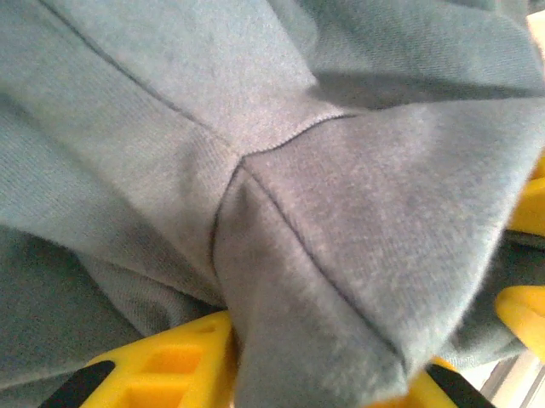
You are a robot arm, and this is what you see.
Could you estimate how far the spot at column 122, row 369 is from the camera? Answer in cm. No need to be exact. Just the number.
6
Could you estimate how far the spot at column 400, row 27 is from the camera? Answer in cm. No need to be exact. Just the number.
10
Could you estimate how far the spot at column 109, row 252 is from the camera? Answer in cm. No need to be exact. Just the number.
8
Could you estimate how far the spot at column 178, row 363 is from the camera? Answer in cm. No need to be exact. Just the number.
7
Could you estimate how far the spot at column 248, row 54 is from the camera? Answer in cm. No need to be exact. Just the number.
8
Could you estimate how far the spot at column 180, row 59 is from the camera? Answer in cm. No need to be exact. Just the number.
7
